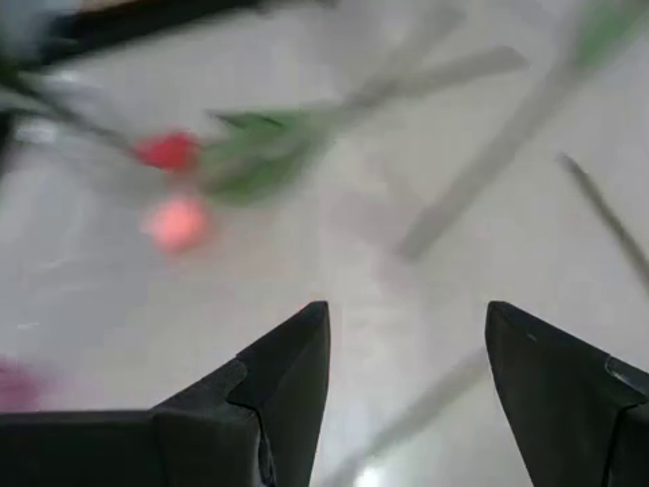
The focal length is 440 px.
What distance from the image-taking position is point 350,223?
12.90 inches

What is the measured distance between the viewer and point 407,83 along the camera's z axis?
14.71 inches

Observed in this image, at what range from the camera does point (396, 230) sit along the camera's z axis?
311 millimetres

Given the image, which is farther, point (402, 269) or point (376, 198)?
point (376, 198)

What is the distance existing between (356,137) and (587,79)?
184mm

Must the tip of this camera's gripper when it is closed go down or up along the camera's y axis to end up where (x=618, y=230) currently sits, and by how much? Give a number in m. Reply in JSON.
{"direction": "up", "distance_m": 0.028}

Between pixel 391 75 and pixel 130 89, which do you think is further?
pixel 130 89

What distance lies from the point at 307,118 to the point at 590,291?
0.870 ft

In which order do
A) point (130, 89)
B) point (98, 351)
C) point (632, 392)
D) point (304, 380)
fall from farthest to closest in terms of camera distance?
1. point (130, 89)
2. point (98, 351)
3. point (304, 380)
4. point (632, 392)

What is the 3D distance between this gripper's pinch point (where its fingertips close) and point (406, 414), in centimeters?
16.7

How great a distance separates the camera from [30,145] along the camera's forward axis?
0.525 meters

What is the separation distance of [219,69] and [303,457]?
463 millimetres

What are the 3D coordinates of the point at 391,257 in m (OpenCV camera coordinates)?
(0.047, 0.010, 0.303)

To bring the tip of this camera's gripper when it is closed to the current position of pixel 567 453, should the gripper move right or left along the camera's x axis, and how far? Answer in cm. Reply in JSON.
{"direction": "right", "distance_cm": 1.8}

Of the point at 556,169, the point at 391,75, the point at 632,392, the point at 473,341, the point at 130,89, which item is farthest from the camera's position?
the point at 130,89

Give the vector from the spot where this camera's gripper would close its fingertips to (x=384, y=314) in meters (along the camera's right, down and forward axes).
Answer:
(0.019, 0.027, 0.177)

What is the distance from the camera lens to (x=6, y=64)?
31.8 cm

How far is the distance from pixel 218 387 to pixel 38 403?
1.176ft

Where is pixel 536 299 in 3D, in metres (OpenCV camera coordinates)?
(0.129, 0.034, 0.255)

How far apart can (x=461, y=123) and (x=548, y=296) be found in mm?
153

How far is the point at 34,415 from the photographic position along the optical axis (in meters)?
0.038

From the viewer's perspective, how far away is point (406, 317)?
279mm

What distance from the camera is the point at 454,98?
349 mm

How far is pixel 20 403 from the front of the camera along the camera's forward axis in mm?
325

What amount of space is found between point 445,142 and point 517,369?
0.274m

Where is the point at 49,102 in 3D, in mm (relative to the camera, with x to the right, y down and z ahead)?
(-207, -107, 352)

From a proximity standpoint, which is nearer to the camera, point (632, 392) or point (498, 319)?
point (632, 392)
